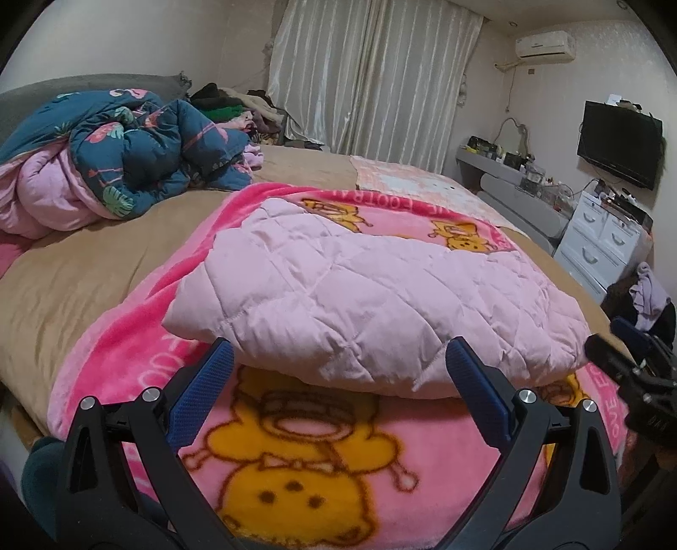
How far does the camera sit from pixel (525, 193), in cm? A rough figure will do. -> 158cm
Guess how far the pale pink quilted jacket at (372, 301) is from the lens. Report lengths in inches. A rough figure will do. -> 10in
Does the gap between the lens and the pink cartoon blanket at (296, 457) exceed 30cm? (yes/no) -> no
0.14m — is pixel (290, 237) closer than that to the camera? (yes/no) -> no
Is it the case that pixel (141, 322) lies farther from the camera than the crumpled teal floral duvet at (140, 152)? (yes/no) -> no
